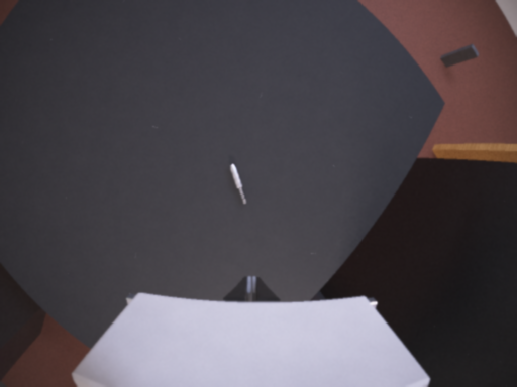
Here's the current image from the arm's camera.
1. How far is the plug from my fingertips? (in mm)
Approx. 252 mm.
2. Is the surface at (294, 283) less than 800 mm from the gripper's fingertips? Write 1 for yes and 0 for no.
1
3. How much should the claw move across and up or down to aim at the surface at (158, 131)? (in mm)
Left 165 mm, up 143 mm.
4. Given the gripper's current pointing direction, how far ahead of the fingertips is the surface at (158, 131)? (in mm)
Approx. 237 mm.
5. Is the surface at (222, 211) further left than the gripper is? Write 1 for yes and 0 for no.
1
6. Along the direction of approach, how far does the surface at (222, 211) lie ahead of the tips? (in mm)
Approx. 253 mm.
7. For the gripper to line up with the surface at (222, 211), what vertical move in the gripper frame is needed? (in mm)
Up 1 mm.
